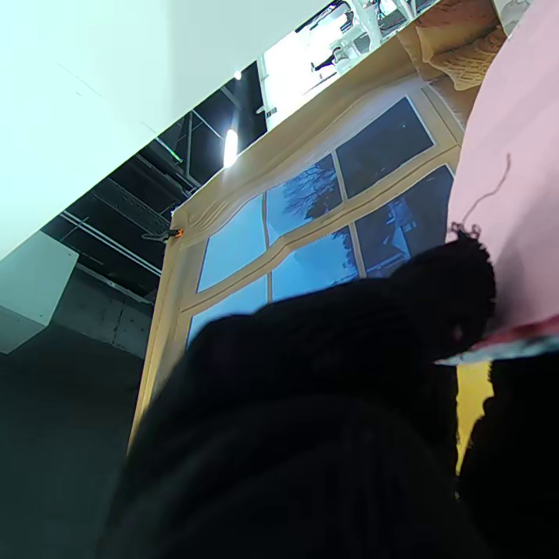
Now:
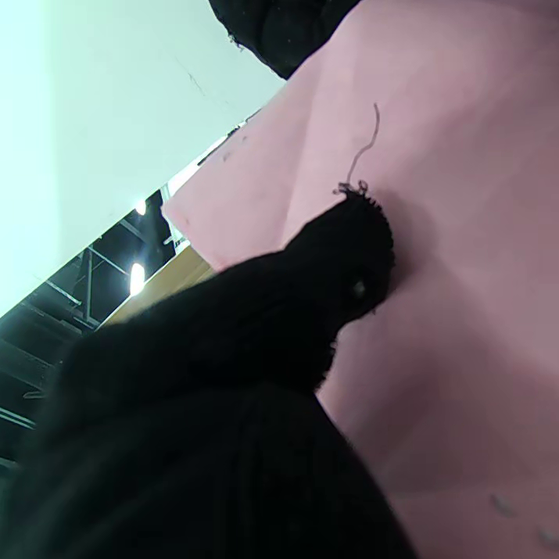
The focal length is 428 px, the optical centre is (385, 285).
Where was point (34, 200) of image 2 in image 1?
[155, 50]
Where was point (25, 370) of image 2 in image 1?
[137, 215]
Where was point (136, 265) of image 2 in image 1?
[230, 131]
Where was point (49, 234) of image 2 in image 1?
[166, 87]
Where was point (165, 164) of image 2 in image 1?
[276, 24]
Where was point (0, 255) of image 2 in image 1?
[124, 103]
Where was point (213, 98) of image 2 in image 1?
out of view
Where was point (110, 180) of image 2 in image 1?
[223, 36]
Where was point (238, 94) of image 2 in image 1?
out of view
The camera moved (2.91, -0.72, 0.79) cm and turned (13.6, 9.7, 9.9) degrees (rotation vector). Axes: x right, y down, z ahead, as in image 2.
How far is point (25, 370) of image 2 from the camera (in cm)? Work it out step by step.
Match in image 1: (137, 215)
Lens distortion: small
With the camera's turn undone = (137, 215) rotated by (-13.6, -9.7, -9.9) degrees = (28, 371)
Shift in x = 28 - 25 = 3 px, too small to triangulate
Depth by eye: about 269.5 cm
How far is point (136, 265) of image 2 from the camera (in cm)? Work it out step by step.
Match in image 1: (230, 131)
Lens distortion: small
With the camera's turn undone = (230, 131) rotated by (-13.6, -9.7, -9.9) degrees = (135, 266)
Shift in x = 135 - 136 = -1 px, too small to triangulate
Depth by eye: about 427.4 cm
